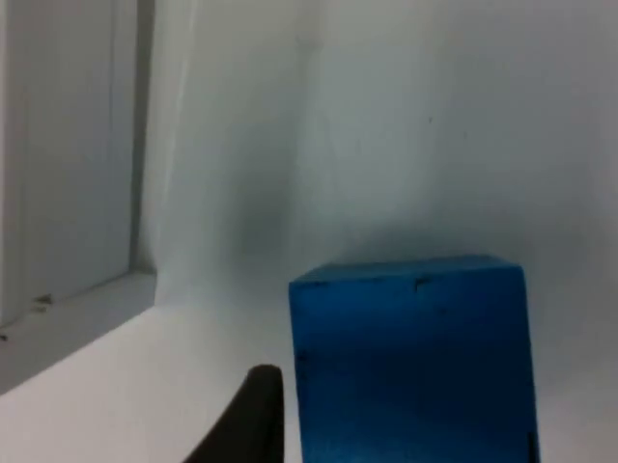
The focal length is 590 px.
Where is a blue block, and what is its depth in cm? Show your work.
Position in the image: (410, 358)
Opposite edges: (296, 373), (531, 357)
Size in pixels = sqrt((531 - 296)^2 + (373 - 357)^2) = 236 px
Real size ≈ 5.0 cm
Distance = focal length * real size / size in pixels = 590 * 5.0 / 236 = 12.5 cm
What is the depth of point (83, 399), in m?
0.187
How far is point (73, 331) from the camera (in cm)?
14.0
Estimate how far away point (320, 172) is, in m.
0.179
